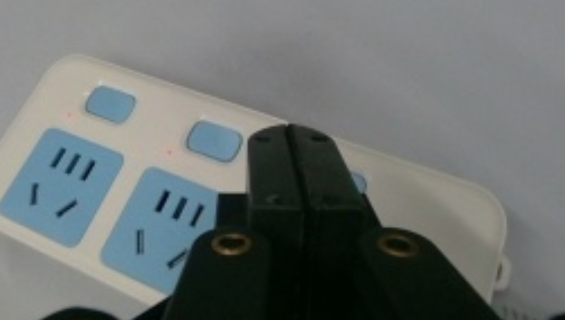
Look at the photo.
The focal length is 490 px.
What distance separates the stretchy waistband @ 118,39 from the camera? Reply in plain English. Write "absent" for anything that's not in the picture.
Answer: absent
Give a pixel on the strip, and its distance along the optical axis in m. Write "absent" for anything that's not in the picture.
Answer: 100,185, 0.16 m
